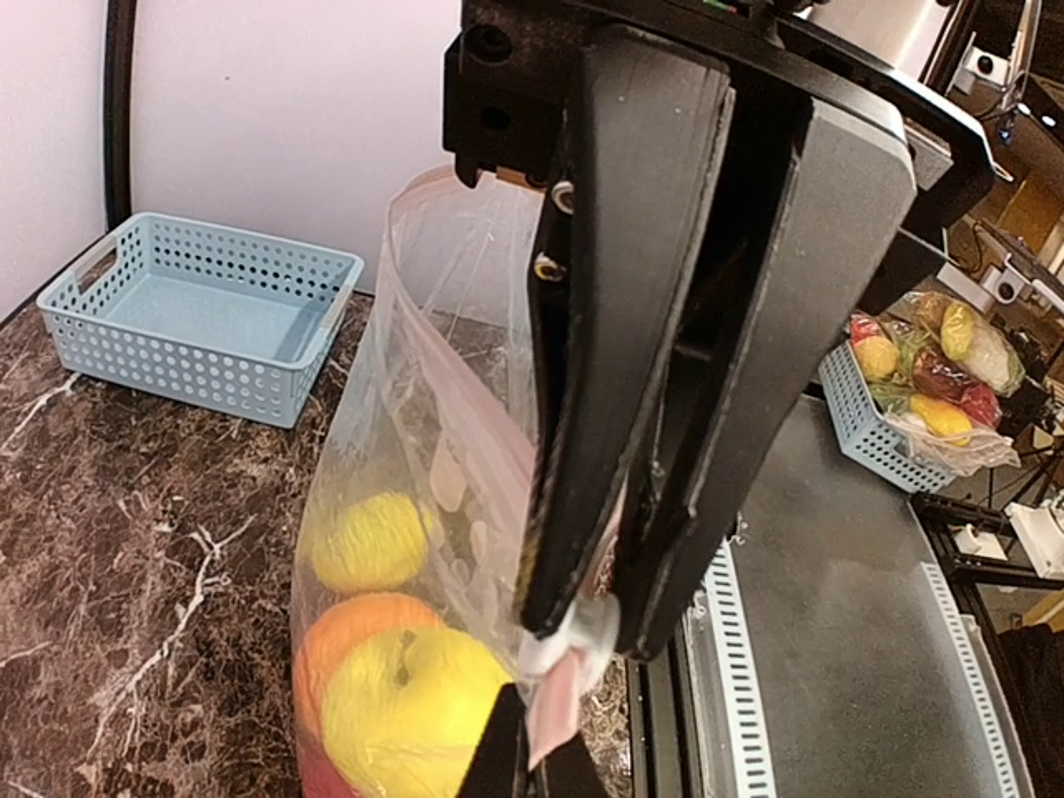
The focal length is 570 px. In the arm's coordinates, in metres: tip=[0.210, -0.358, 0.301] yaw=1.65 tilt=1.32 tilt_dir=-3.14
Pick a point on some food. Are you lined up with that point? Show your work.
Food: pixel (408, 702)
Going straight down, the gripper lands at: (531, 704)
Error right in the picture ≈ -0.014 m
Error up in the picture ≈ 0.034 m
Picture right, in the arm's axes = (cos(yaw), sin(yaw)) = (cos(1.65), sin(1.65)) = (-0.079, 0.997)
Picture up, in the arm's axes = (-sin(yaw), cos(yaw)) = (-0.997, -0.079)
Move = error right · picture right + error up · picture up = -0.014 · (-0.079, 0.997) + 0.034 · (-0.997, -0.079) = (-0.033, -0.017) m
Goal = tip + move = (0.210, -0.358) + (-0.033, -0.017) = (0.177, -0.375) m
Distance to move = √((-0.033)² + (-0.017)²) = 0.037 m
Lined up (within 0.02 m)? 0.037 ≥ 0.02, so no
